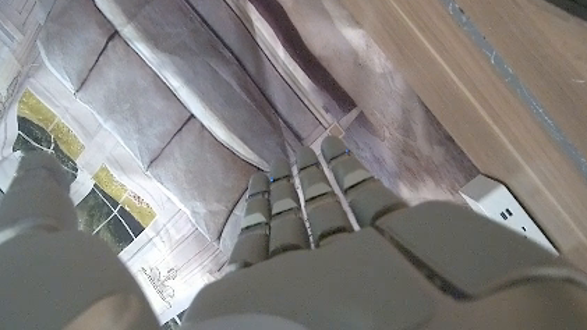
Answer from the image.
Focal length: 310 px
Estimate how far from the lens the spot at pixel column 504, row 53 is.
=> Around 28.7 cm.
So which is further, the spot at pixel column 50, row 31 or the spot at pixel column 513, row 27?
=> The spot at pixel column 50, row 31.
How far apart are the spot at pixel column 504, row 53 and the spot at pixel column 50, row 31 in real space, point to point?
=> Around 68.0 cm.
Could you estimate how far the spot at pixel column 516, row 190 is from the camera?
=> Around 48.7 cm.
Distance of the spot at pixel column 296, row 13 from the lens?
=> Around 55.3 cm.
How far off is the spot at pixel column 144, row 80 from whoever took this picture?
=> Around 53.8 cm.
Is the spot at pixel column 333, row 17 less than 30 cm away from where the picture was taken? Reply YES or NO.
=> NO.
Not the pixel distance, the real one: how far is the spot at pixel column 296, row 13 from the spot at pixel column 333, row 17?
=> Around 6.5 cm.
